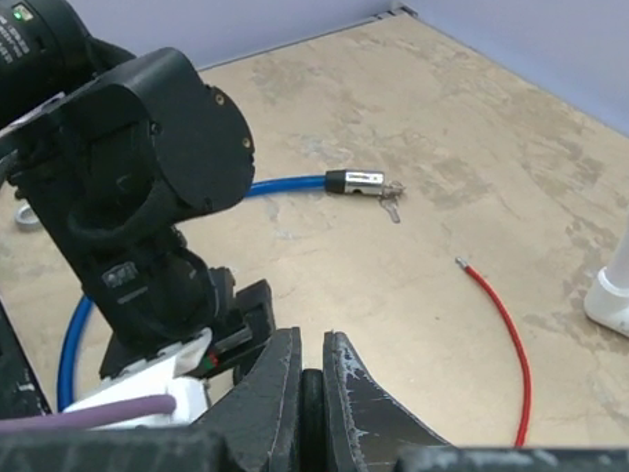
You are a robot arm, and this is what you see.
What depth would a depth sensor at the camera report for point (413, 340)? (in millimetres) Return JSON.
=> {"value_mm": 500}
Give me the depth of point (410, 282). (in millimetres) Return JSON.
=> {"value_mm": 548}
which is deeper point (282, 271) or point (608, 420)
Return JSON.
=> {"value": "point (282, 271)"}
point (488, 302) further than 800 mm from cam
Return JSON.
=> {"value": false}
